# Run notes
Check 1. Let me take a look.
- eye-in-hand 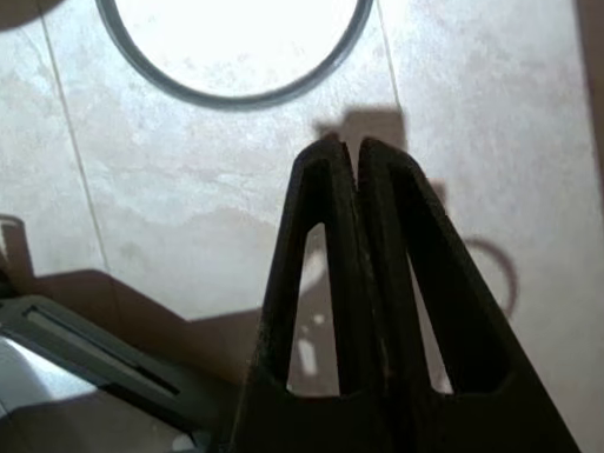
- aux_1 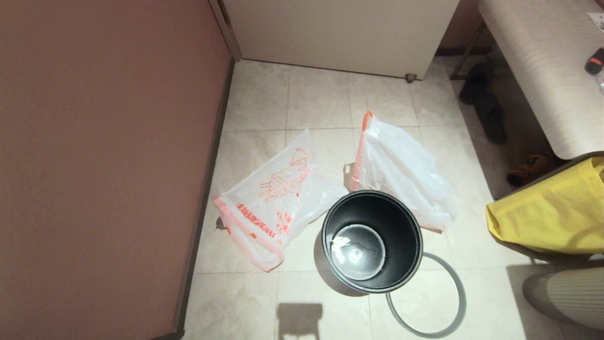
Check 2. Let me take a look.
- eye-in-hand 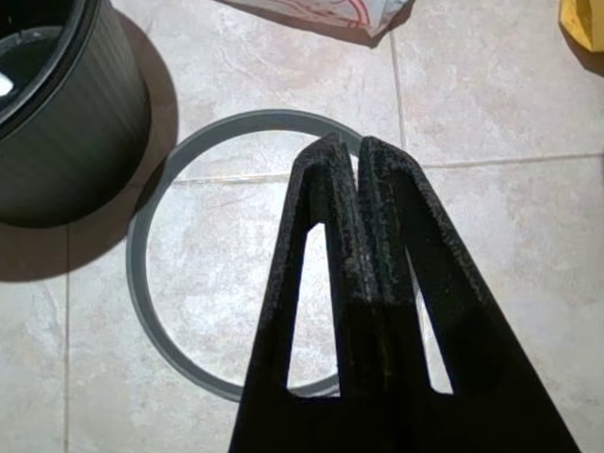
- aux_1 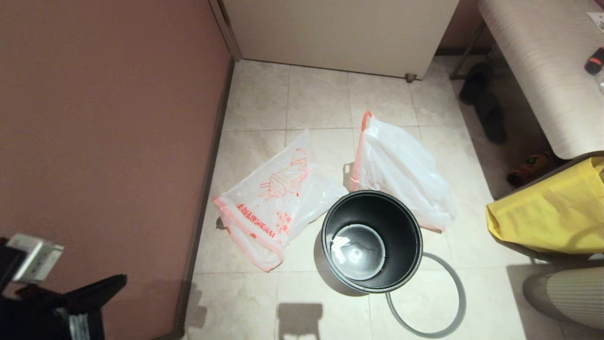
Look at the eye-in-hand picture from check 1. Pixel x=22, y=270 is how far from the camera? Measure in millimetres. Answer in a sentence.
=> That's 745 millimetres.
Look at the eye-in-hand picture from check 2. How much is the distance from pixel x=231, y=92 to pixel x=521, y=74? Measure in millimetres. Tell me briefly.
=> About 268 millimetres.
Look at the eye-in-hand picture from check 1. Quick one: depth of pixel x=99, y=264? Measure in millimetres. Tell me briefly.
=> Around 745 millimetres.
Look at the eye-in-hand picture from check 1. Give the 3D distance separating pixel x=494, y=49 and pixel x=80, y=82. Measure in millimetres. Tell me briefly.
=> About 387 millimetres, straight-line.
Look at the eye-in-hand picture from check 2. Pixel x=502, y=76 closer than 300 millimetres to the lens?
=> No
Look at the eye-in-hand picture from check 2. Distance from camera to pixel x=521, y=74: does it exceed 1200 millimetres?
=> No
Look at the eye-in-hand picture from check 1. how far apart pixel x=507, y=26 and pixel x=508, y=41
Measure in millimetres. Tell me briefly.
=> approx 14 millimetres
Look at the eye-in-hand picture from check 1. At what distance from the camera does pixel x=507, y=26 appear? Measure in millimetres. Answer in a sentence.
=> That's 693 millimetres.
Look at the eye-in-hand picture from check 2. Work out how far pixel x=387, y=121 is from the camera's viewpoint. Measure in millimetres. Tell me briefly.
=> Approximately 688 millimetres.
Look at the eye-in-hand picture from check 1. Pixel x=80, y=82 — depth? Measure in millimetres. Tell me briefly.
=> Around 702 millimetres.
